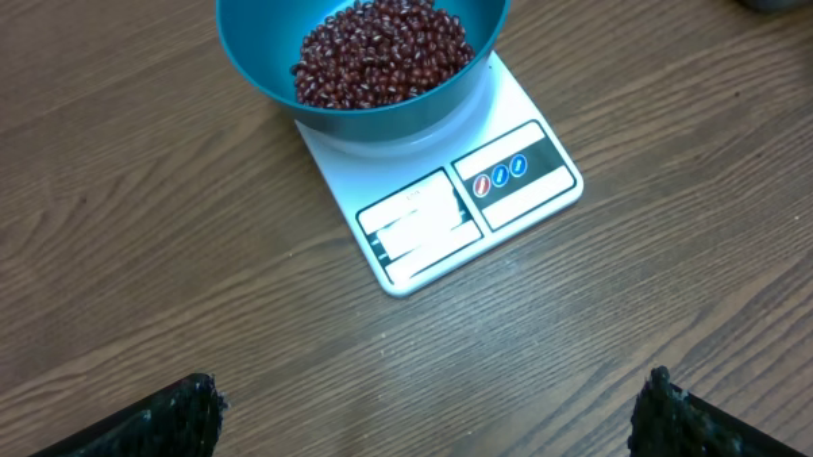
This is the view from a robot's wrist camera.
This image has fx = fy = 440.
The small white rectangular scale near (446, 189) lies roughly 21.0 cm from the fingertips.
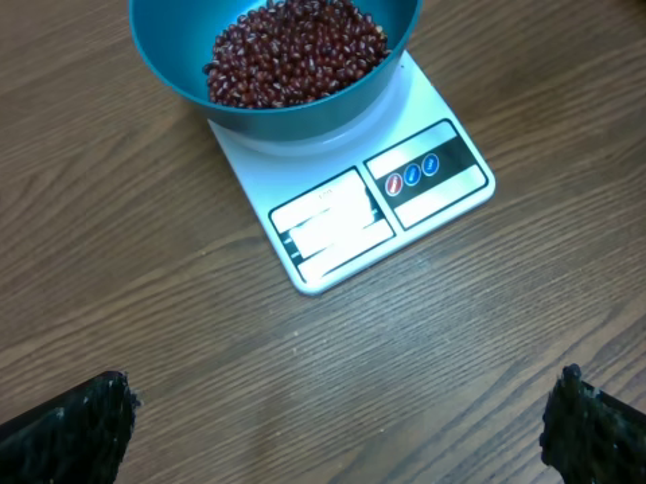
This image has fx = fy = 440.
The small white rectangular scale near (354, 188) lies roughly 21.0 cm from the fingertips.
